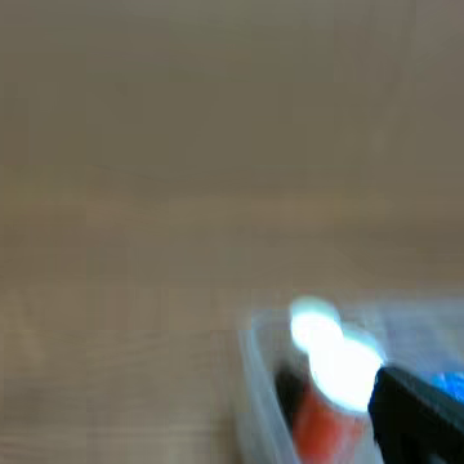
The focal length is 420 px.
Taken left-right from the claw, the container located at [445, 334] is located 0.204 metres to the right.
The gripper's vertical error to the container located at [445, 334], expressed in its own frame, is 0.131 metres down.
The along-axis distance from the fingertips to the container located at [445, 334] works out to 0.174 metres.
